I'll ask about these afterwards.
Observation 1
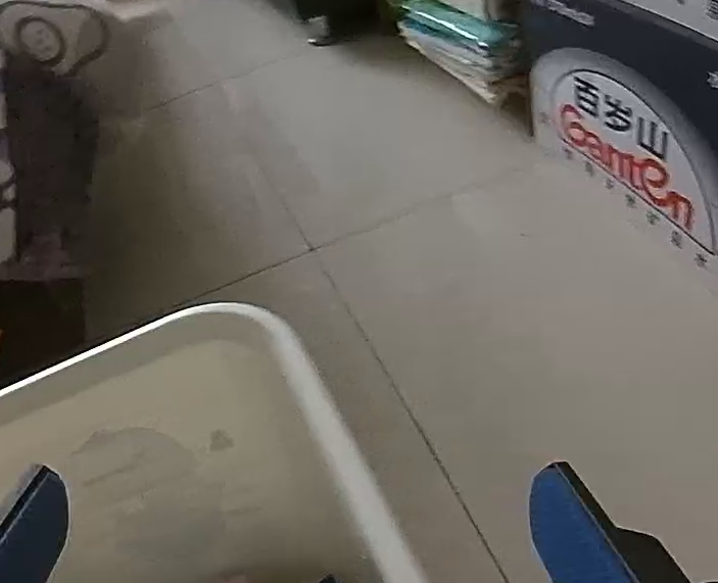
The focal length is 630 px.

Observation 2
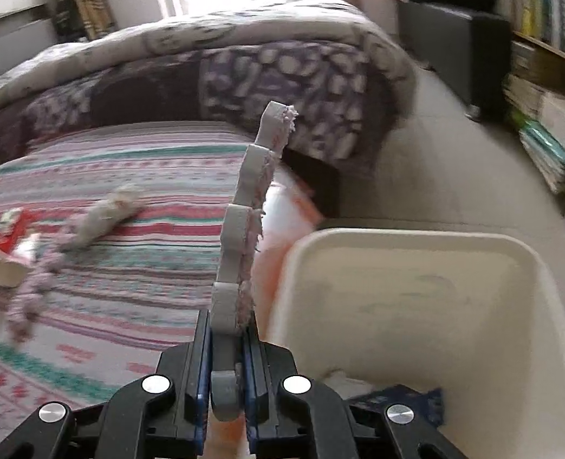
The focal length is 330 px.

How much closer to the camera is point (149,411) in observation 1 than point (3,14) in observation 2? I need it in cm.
100.8 cm
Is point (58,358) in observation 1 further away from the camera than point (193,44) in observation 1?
no
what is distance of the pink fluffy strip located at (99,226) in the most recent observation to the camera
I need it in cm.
28.9 cm
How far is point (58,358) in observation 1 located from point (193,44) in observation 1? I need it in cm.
97.6 cm
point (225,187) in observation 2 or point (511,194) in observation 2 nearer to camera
point (225,187) in observation 2
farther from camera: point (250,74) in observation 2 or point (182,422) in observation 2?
point (250,74) in observation 2
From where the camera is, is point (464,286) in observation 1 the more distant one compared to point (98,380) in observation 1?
yes
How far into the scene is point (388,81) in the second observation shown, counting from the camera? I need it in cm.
54.7 cm
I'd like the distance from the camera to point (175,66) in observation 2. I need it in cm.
53.8 cm
